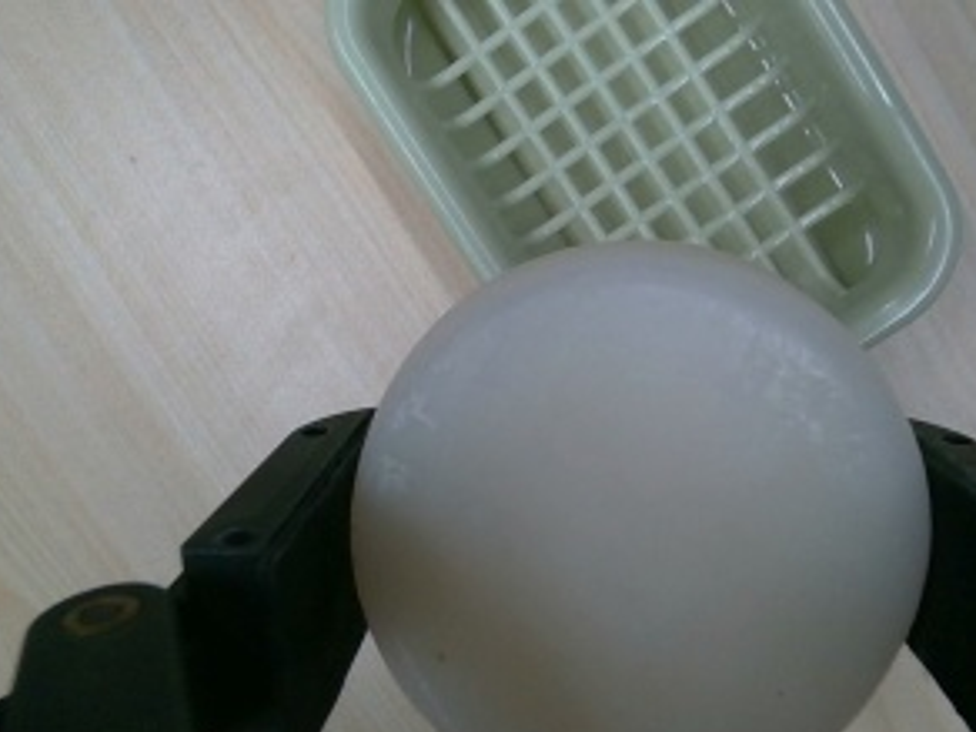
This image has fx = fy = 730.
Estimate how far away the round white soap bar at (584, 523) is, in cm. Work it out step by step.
True size: about 6.3 cm
Opposite edges: (355, 523), (927, 523)
Size in the image = 927 - 355 = 572 px
Distance = focal length * true size / size in the image = 730 * 6.3 / 572 = 8.0 cm
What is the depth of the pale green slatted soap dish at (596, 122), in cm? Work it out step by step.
True size: about 10.1 cm
Opposite edges: (416, 172), (940, 172)
Size in the image = 940 - 416 = 524 px
Distance = focal length * true size / size in the image = 730 * 10.1 / 524 = 14.1 cm
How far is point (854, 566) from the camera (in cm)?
7.6
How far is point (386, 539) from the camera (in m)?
0.081
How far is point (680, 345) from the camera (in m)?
0.074
